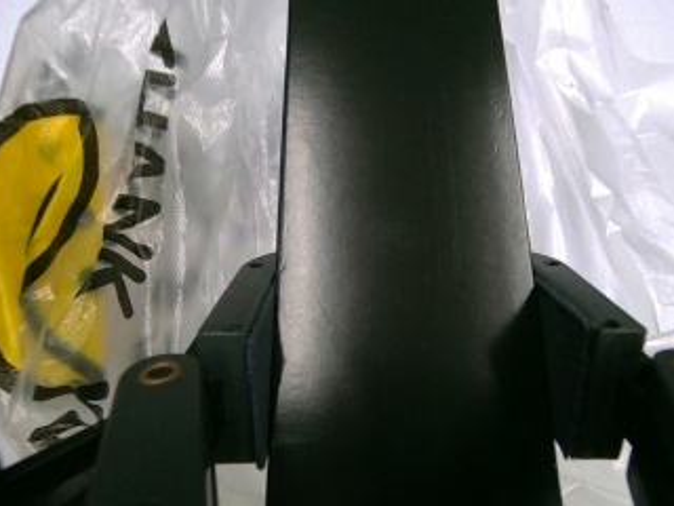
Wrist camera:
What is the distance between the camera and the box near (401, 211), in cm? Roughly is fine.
The camera is 9 centimetres from the box near (401, 211).
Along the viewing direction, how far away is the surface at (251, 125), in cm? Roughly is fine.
It's roughly 20 centimetres from the lens.
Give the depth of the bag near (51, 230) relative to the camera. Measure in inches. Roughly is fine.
Close to 6 inches.
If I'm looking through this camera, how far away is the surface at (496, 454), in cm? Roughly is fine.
It's 7 centimetres away.
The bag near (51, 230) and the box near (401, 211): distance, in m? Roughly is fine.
I'd say 0.14 metres.
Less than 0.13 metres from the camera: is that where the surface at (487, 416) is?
yes
